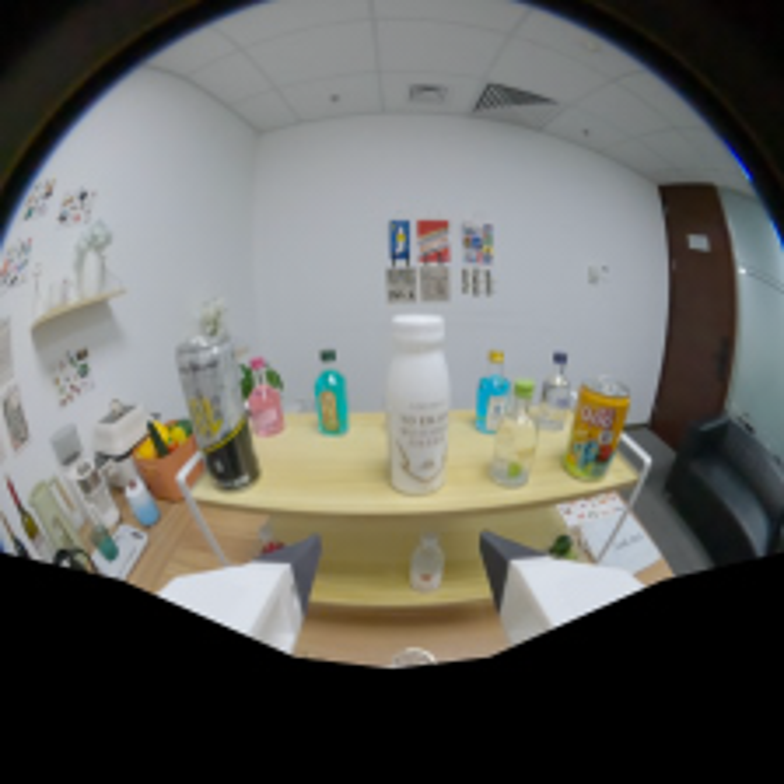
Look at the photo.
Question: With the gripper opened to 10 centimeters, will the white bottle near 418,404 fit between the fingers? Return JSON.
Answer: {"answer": true}

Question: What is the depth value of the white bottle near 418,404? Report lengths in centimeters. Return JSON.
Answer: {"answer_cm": 22.7}

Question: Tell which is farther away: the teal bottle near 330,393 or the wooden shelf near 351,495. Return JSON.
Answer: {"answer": "teal bottle"}

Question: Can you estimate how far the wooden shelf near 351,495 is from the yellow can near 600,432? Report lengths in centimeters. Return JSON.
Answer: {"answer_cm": 23.3}

